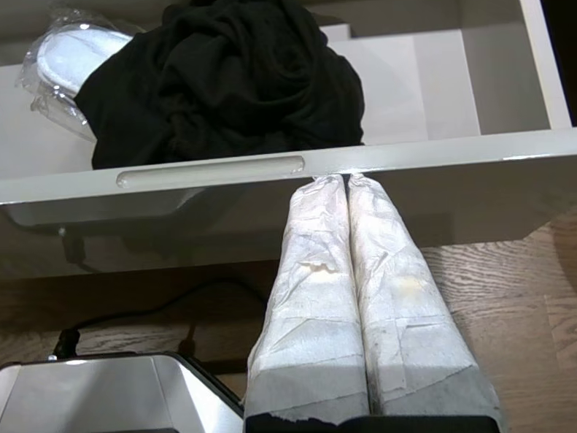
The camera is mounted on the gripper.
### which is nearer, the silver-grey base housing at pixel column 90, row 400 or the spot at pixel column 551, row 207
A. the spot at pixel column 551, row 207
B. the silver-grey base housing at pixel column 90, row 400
A

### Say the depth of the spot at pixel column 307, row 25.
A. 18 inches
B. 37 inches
A

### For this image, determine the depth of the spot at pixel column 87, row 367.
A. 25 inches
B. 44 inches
A

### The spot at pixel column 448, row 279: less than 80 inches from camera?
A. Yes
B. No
A

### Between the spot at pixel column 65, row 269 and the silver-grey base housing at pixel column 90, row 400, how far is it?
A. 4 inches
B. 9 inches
B

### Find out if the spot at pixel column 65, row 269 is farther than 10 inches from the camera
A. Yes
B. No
A

